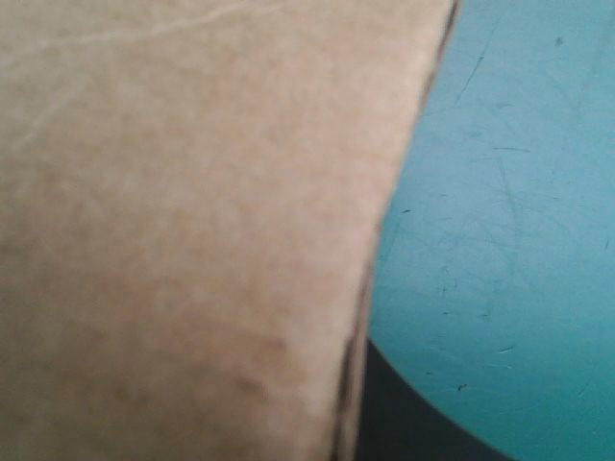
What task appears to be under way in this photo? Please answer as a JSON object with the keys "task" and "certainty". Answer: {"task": "unclear; possibly handling or inspecting a brown cardboard-like item over a teal surface", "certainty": "low"}
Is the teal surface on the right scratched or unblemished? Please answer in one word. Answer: Scratched
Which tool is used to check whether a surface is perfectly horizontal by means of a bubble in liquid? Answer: A spirit level
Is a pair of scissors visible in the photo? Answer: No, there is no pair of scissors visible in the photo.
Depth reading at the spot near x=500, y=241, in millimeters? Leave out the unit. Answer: 241
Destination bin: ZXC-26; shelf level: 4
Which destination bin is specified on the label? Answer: The destination bin specified is ZXC-26.
